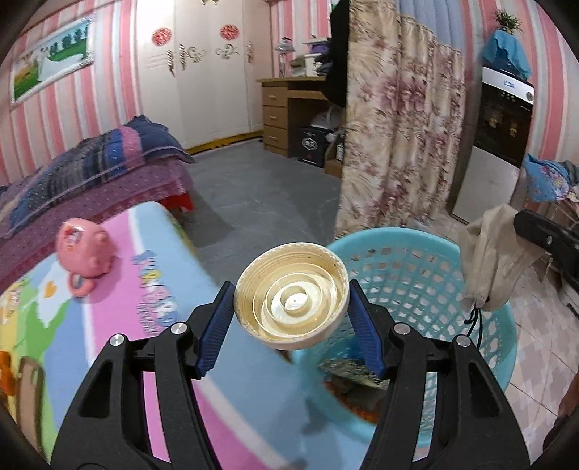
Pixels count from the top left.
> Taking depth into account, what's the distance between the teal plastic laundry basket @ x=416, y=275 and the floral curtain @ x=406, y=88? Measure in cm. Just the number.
58.3
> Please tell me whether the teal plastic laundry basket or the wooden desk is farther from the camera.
wooden desk
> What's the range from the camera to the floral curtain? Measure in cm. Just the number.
51.5
